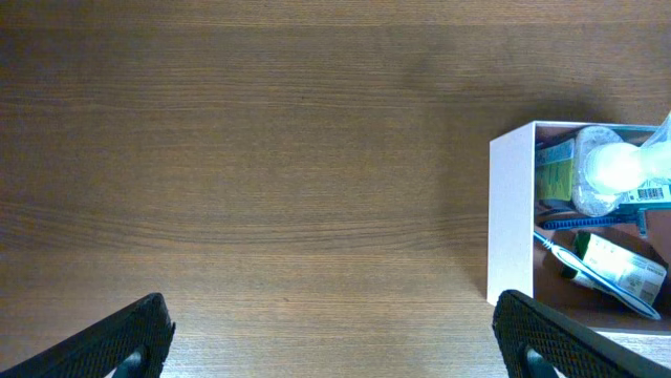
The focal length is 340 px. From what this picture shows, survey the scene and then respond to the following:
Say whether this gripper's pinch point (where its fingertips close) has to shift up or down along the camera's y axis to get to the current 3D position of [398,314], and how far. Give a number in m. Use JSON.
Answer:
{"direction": "down", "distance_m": 0.111}

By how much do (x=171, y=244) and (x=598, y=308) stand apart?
507 millimetres

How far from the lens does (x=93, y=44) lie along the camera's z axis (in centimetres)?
43.1

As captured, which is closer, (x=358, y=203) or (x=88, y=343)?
(x=88, y=343)

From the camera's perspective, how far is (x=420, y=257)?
400mm

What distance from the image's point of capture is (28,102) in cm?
42.7

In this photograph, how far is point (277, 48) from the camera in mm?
424

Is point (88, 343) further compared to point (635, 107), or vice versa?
point (635, 107)

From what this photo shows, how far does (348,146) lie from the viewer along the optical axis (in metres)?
0.41

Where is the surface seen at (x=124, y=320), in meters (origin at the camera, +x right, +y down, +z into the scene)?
(-0.048, 0.029, 0.076)

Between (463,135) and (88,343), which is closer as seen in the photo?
(88,343)

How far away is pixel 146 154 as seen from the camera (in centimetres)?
41.7

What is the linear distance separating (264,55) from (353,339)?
360 mm

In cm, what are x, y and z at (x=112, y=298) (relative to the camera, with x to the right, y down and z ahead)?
(-27.1, 13.1, 40.5)

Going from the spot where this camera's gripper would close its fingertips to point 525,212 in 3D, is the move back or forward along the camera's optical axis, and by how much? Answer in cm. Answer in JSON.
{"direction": "forward", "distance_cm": 22.4}

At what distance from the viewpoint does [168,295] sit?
1.323ft

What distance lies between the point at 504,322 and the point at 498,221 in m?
0.31

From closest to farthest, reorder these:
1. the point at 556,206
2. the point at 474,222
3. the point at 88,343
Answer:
the point at 88,343, the point at 556,206, the point at 474,222

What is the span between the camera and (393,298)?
1.303 feet

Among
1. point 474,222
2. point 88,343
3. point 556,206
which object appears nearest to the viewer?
point 88,343

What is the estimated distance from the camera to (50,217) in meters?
0.41

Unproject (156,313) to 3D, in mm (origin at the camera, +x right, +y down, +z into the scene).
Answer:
(-48, 32, 89)

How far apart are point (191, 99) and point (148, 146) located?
0.258ft

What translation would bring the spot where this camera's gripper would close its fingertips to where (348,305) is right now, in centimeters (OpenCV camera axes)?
(1.3, 10.1, 30.3)

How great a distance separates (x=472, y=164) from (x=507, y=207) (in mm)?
74

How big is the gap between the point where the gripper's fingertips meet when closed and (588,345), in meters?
0.06

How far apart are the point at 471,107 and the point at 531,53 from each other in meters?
0.10
